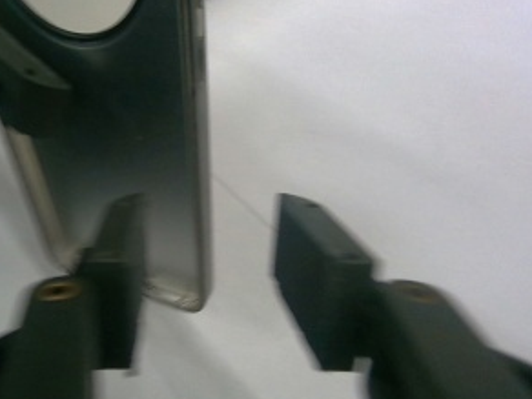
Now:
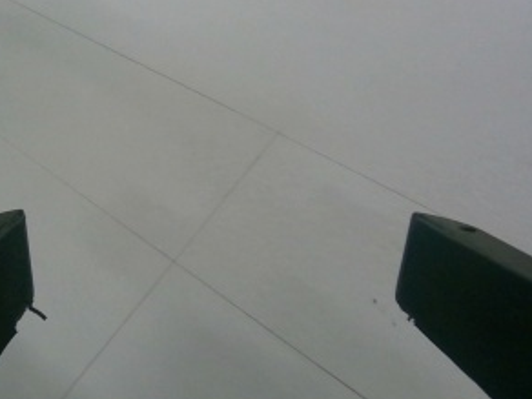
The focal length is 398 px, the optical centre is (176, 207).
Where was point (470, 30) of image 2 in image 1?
out of view
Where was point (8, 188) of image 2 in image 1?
[122, 395]
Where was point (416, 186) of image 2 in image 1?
out of view
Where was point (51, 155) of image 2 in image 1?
[178, 362]
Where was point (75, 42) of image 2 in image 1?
[223, 200]
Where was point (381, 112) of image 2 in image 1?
out of view
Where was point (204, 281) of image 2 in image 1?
out of view
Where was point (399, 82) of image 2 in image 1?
out of view
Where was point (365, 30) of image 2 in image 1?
out of view
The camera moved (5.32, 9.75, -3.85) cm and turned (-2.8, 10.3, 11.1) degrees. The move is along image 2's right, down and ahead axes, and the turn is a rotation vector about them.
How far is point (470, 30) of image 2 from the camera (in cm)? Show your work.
Match in image 1: out of view, so can't triangulate
Estimated depth ~ 23.7 cm
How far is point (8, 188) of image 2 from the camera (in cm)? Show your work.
Match in image 1: (122, 395)
Lens distortion: small
Without the rotation = (122, 395) rotated by (2.8, -10.3, -11.1) degrees = (86, 391)
Parallax in y = 391 - 188 = 203 px
Pixels from centre = 391 - 207 = 184 px
Depth = (focal length * move down - pixels from centre * move ahead) / parallax = (398 * 9.75 - 184 * (-3.85)) / 203 = (3880.5 - (-708.4)) / 203 = 4588.9 / 203 = 22.6 cm
